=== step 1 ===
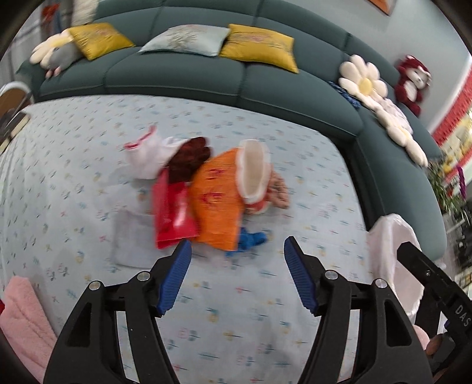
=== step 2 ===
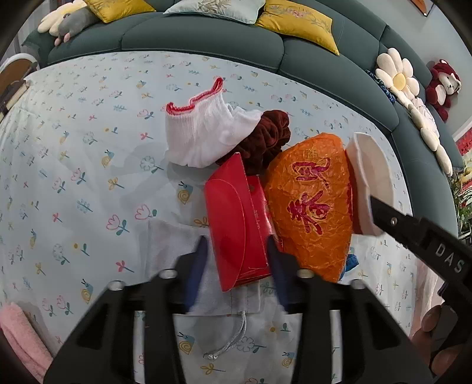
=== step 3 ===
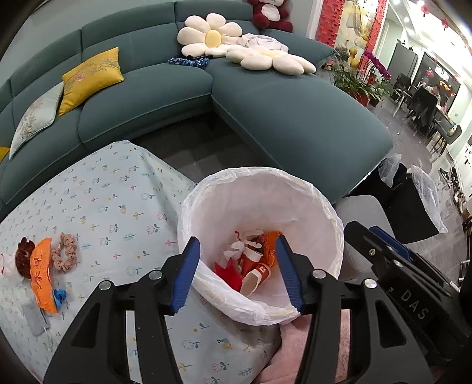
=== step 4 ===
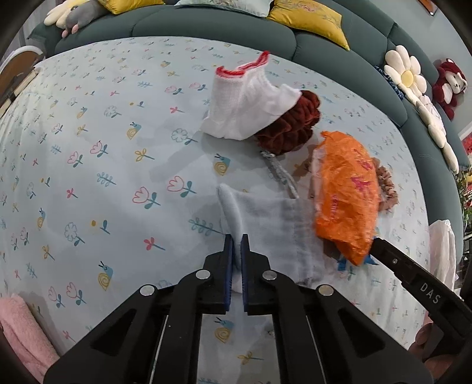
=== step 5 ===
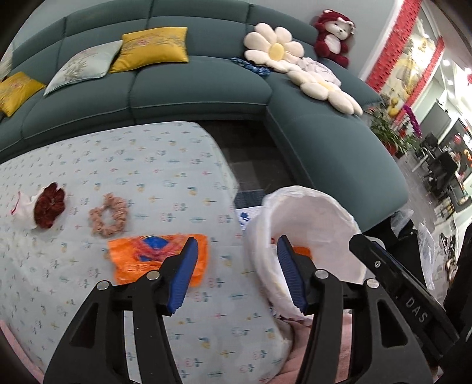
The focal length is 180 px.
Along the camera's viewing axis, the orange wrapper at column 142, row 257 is 22.9 centimeters out.
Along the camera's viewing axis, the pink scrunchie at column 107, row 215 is 25.4 centimeters out.
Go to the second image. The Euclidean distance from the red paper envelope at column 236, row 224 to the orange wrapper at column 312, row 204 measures 6.4 centimeters.
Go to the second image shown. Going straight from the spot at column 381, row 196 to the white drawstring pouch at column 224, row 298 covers 14.9 centimeters.
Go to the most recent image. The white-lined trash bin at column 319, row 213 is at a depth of 39.0 centimeters.
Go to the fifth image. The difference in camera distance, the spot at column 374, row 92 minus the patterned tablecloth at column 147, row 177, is 67.2 centimeters.
